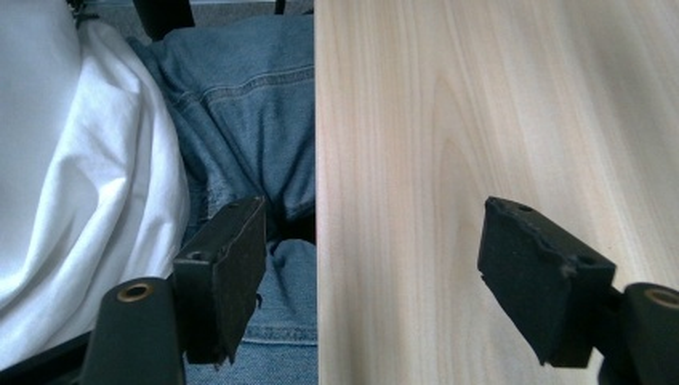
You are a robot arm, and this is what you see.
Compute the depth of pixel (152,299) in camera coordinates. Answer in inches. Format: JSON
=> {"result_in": 2.5}
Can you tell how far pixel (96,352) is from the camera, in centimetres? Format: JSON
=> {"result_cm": 5.2}
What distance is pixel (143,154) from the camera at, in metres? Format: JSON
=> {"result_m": 0.208}
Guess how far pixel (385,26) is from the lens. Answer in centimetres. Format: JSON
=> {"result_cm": 21.0}
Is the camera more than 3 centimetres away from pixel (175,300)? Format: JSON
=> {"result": true}
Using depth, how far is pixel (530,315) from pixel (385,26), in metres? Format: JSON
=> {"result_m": 0.184}
